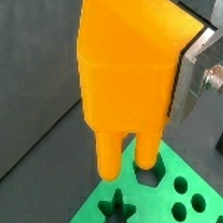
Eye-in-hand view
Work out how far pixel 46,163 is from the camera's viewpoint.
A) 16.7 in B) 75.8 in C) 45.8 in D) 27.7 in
A
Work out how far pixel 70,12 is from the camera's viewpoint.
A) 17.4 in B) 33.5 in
A
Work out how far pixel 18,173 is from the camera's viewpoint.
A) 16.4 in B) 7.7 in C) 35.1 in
A
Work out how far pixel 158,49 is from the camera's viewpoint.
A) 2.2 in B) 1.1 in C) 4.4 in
C
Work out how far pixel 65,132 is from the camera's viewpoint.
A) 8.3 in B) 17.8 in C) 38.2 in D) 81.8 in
B
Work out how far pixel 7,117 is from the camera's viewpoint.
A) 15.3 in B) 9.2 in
A
